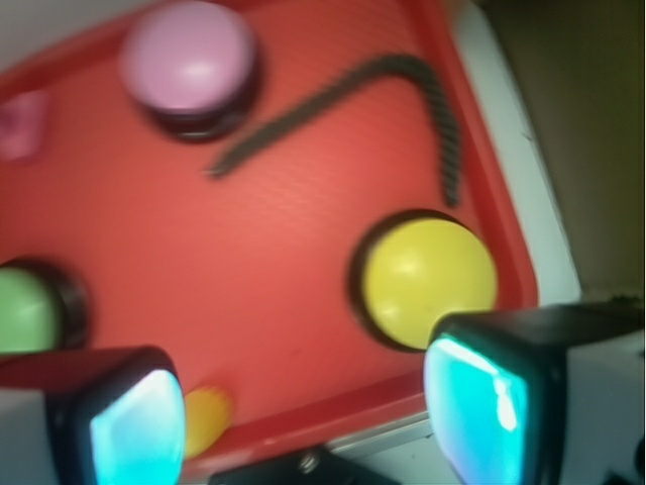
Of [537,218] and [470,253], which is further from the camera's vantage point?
[537,218]

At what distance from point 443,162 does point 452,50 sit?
0.236 feet

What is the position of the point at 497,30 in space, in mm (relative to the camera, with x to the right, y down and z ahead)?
(133, -152, 218)

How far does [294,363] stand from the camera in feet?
0.687

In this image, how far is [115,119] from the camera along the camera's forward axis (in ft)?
0.710

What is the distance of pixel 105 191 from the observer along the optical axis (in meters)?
0.215

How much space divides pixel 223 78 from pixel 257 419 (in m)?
0.208

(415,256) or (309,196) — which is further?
(309,196)

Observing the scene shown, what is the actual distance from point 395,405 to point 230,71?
0.217 meters

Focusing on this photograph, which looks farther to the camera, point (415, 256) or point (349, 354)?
point (349, 354)

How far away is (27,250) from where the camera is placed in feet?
0.701

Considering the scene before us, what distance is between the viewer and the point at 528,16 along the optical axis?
0.189 metres

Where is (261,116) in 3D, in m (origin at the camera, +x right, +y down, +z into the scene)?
(-0.029, -0.085, 0.215)

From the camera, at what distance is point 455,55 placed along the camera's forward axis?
20.1 centimetres

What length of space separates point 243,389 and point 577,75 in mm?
274

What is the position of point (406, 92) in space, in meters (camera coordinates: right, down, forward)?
(0.065, -0.102, 0.215)

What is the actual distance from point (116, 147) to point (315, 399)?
0.689ft

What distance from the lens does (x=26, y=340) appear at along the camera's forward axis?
18.0 cm

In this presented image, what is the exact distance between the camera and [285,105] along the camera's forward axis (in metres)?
0.215

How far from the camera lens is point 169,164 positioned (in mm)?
215
